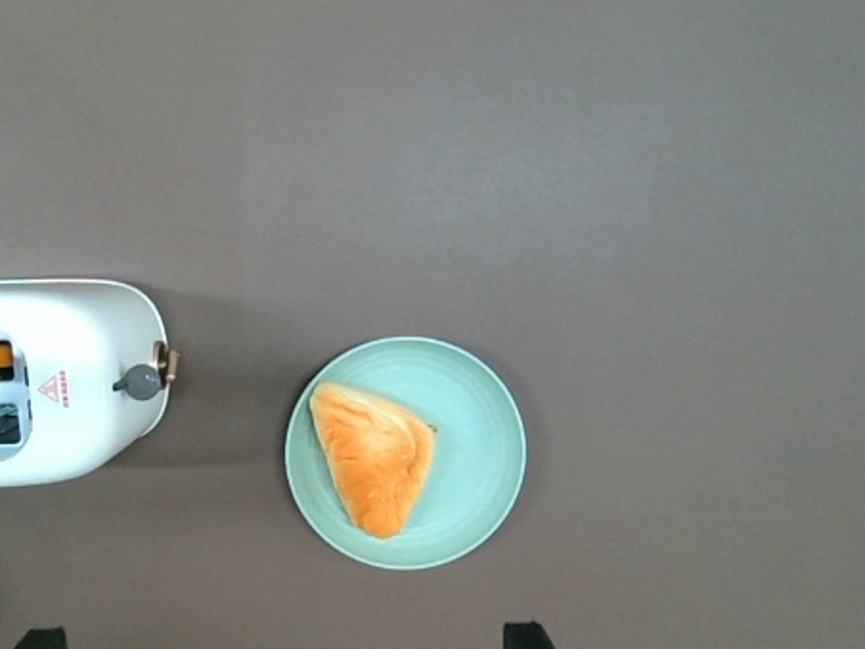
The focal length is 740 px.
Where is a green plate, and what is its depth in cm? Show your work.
Location: (427, 374)
Opposite edges: (286, 453), (525, 453)
Apparent size = 525 - 286 = 239 px
True size ~ 20.0 cm
Depth = focal length * true size / apparent size = 740 * 20.0 / 239 = 61.9 cm
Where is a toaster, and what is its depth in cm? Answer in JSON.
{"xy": [66, 383], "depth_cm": 46.7}
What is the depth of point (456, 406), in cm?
62.1
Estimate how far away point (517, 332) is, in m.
0.619
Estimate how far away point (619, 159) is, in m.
0.599
